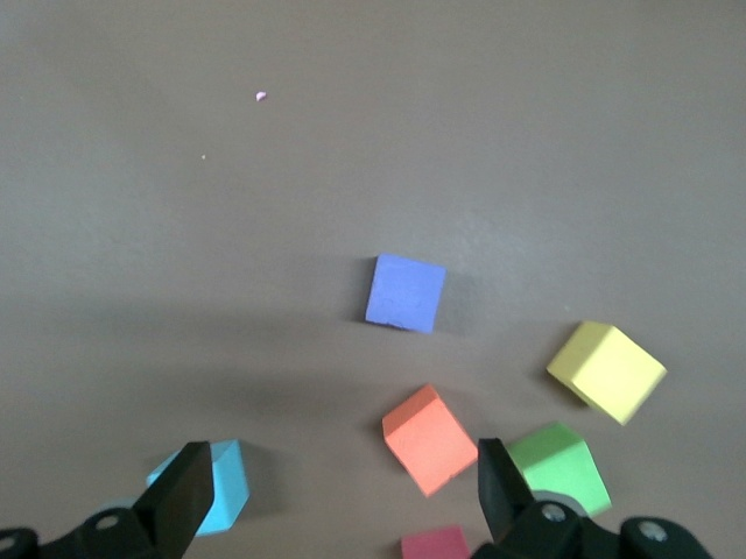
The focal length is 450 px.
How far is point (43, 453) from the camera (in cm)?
43.9
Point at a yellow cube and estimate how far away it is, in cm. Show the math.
Location: (602, 366)
Edges: (582, 399), (629, 340)
Size in the image = sqrt((629 - 582)^2 + (399 - 340)^2) = 75 px
Real size: about 6.5 cm
Distance = focal length * real size / size in the image = 450 * 6.5 / 75 = 39.0 cm
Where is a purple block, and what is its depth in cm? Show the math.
Location: (408, 285)
Edges: (398, 328), (413, 259)
Size in the image = sqrt((413 - 398)^2 + (328 - 259)^2) = 71 px
Real size: about 6.0 cm
Distance = focal length * real size / size in the image = 450 * 6.0 / 71 = 38.0 cm
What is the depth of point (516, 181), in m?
0.445
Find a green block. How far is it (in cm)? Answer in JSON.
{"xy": [553, 459], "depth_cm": 38.2}
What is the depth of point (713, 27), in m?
0.445
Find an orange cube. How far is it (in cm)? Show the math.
Location: (423, 433)
Edges: (401, 404), (454, 475)
Size in the image = sqrt((454 - 401)^2 + (475 - 404)^2) = 89 px
Real size: about 7.6 cm
Distance = focal length * real size / size in the image = 450 * 7.6 / 89 = 38.4 cm
